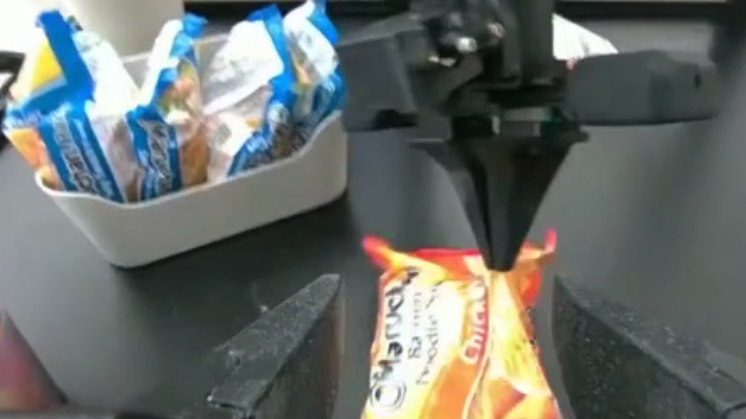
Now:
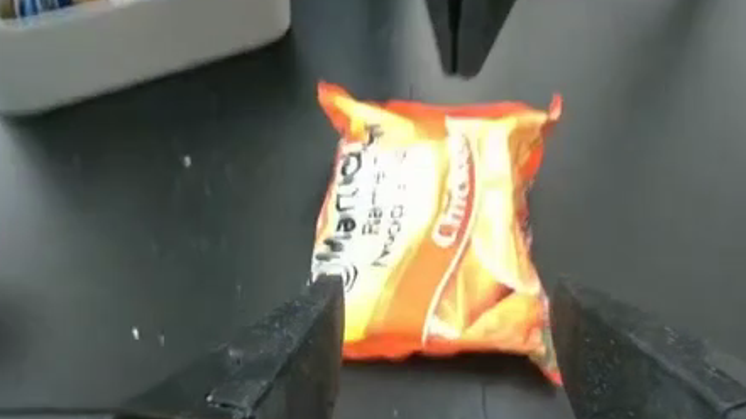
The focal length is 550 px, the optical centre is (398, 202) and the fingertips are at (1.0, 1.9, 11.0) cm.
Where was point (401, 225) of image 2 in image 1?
[437, 350]
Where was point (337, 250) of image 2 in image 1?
[389, 371]
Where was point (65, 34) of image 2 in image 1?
[173, 207]
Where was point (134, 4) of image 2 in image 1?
[226, 182]
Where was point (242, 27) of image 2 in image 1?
[307, 193]
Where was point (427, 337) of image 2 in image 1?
out of view
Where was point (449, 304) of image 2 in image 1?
[477, 410]
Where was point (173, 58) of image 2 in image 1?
[252, 218]
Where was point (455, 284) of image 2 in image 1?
[481, 393]
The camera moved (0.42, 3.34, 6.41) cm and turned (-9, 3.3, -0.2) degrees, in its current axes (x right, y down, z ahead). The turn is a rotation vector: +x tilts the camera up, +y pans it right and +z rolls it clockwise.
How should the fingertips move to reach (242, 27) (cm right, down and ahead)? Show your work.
In image 1: (307, 193)
Lens distortion: small
Corrected for the turn = (307, 193) rotated by (9, -3.3, 0.2) degrees = (273, 105)
Disparity in y = 105 - 27 = 78 px
Pixels from centre = 105 - 202 = -97 px
Depth = (focal length * move down - pixels from centre * move ahead) / disparity = (550 * 3.34 - (-97) * 6.41) / 78 = (1837 - (-621.77)) / 78 = 2458.77 / 78 = 31.5 cm
Right of the camera = (x - centre x) * depth / focal length = (242 - 398) * 31.5 / 550 = -8.9 cm
Down from the camera = (y - centre y) * depth / focal length = (27 - 202) * 31.5 / 550 = -10.0 cm
From the fingertips = (right, down, depth) - fingertips = (-8.9, -10.0, 31.5) - (1.0, 1.9, 11.0) = (-9.9, -11.9, 20.5) cm
Is that point where the fingertips would close? no
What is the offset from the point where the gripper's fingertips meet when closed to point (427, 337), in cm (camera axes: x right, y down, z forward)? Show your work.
In image 1: out of view, so can't triangulate
Depth by eye ≈ 20.2 cm
Right of the camera = (x - centre x) * depth / focal length = (427 - 398) * 20.2 / 550 = 1.1 cm
Down from the camera = (y - centre y) * depth / focal length = (337 - 202) * 20.2 / 550 = 5.0 cm
From the fingertips = (right, down, depth) - fingertips = (1.1, 5.0, 20.2) - (1.0, 1.9, 11.0) = (0.1, 3.1, 9.2) cm
Is that point where the fingertips would close? no
